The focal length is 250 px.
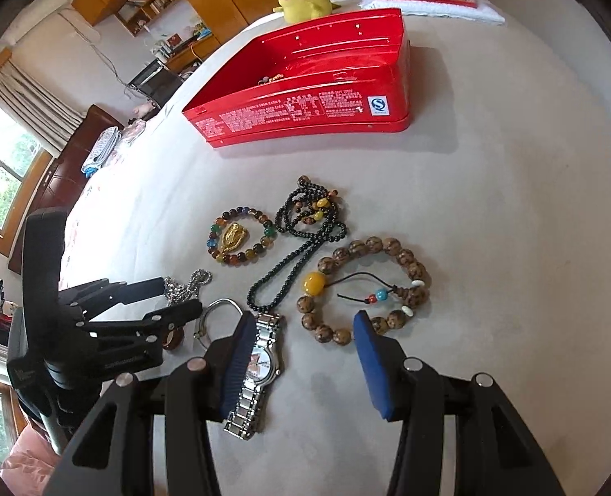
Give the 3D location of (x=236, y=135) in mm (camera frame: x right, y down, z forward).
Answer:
(-80, -131, 264)

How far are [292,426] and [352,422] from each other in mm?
40

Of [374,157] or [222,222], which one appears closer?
[374,157]

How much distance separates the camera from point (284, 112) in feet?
0.700

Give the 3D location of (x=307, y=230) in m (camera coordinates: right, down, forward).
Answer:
(0.002, -0.014, 0.189)

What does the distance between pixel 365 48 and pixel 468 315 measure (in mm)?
387

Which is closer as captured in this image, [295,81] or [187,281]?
[295,81]

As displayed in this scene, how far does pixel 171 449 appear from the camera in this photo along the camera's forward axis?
0.040m

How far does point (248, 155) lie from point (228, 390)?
242 millimetres

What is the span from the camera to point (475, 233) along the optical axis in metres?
0.139

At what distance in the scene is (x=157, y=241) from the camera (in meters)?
0.264

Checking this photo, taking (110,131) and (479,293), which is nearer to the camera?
(479,293)

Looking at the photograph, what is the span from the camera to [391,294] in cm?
14.6

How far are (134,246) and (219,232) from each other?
0.165 meters

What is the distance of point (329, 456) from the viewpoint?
11.5 cm

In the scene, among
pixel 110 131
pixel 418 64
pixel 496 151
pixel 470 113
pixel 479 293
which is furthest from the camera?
pixel 110 131

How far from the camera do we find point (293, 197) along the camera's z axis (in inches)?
8.16

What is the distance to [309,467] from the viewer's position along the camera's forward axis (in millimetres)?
114

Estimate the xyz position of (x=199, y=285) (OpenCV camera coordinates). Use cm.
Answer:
(-9.5, 3.3, 20.9)

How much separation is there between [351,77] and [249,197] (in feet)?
0.464

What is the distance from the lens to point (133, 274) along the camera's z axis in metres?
0.261

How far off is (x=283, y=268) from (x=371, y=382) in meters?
0.116

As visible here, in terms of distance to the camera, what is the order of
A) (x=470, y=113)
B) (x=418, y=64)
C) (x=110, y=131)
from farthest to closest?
(x=110, y=131) → (x=418, y=64) → (x=470, y=113)
